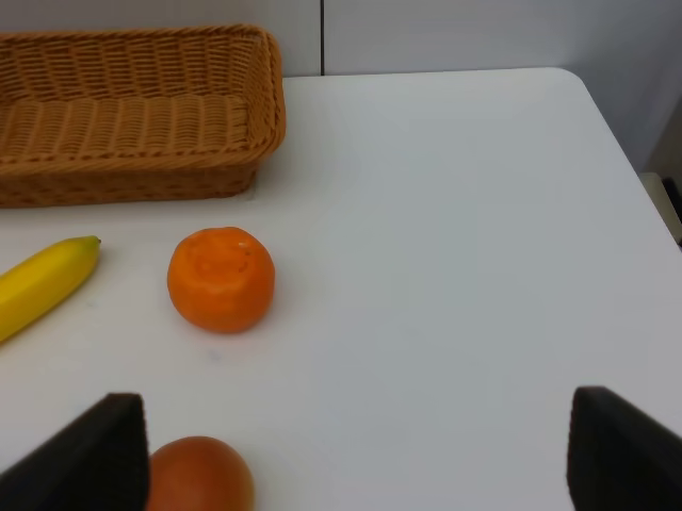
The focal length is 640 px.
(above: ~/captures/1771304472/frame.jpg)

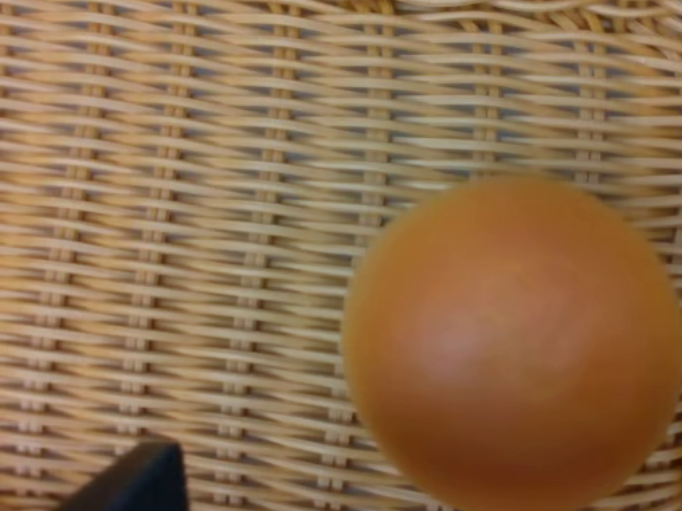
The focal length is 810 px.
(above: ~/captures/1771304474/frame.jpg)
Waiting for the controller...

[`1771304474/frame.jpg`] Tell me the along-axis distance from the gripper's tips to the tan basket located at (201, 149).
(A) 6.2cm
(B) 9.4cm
B
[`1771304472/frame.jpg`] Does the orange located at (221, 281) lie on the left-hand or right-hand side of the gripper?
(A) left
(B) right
A
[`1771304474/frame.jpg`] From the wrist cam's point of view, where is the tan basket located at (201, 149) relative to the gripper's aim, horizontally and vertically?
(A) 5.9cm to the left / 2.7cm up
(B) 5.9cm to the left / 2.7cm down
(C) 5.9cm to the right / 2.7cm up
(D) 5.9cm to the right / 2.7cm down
A
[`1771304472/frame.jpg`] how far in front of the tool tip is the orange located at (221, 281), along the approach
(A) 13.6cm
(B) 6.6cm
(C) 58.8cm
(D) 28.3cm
D
